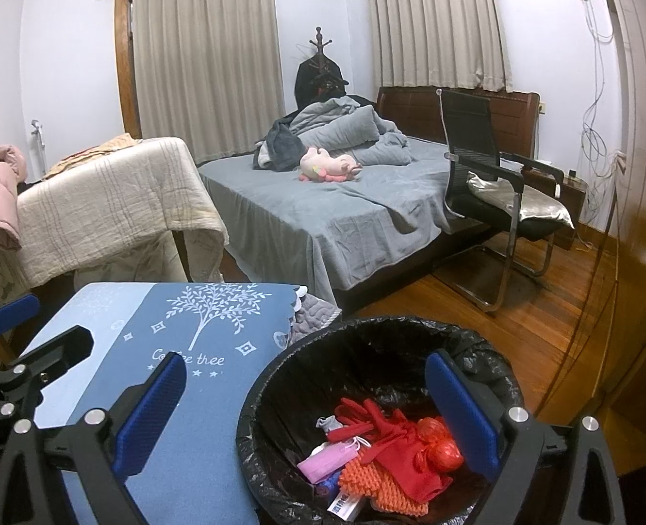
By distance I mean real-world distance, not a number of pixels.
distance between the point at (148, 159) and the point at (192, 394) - 0.66 m.
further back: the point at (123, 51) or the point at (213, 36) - The point at (213, 36).
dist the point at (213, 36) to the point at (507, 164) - 2.73 m.
